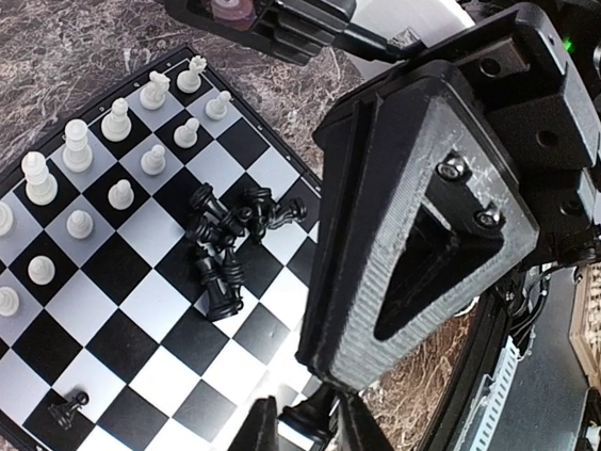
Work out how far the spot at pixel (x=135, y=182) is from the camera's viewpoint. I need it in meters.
About 0.210 m.
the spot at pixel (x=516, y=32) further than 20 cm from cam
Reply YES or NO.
NO
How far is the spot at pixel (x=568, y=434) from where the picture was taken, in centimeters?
The depth is 47.9 cm.
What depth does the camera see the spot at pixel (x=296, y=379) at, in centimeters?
Estimated at 23.5 cm.
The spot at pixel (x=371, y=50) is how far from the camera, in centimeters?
Roughly 10.3 cm from the viewpoint.
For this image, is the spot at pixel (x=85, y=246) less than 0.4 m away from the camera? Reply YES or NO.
YES
